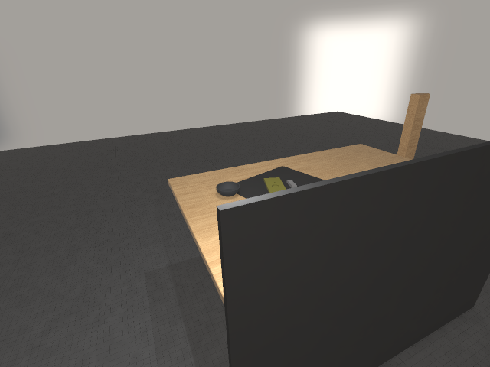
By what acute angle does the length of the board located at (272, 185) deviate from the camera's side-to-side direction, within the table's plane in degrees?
84
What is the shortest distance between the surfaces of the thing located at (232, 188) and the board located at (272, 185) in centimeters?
12.9
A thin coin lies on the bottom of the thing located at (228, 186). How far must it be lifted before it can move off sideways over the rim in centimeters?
2.9
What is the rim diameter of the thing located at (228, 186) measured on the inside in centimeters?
9.9
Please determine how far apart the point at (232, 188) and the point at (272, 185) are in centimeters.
18.9
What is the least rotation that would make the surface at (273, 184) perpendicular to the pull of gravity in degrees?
2
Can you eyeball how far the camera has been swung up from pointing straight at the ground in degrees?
65
